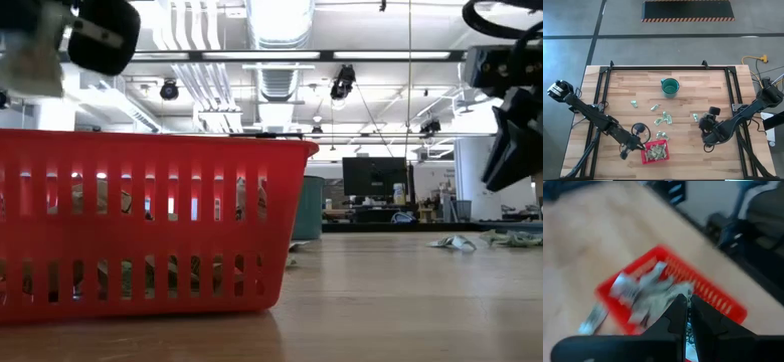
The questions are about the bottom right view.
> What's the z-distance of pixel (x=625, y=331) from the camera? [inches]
about 6.8 in
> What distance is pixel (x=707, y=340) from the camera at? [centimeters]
about 6.5 cm
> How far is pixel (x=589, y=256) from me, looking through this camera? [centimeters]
about 32.9 cm
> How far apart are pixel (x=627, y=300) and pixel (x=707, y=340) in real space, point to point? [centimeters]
about 17.7 cm
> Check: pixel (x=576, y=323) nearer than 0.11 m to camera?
no
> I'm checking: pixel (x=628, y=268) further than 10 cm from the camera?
yes
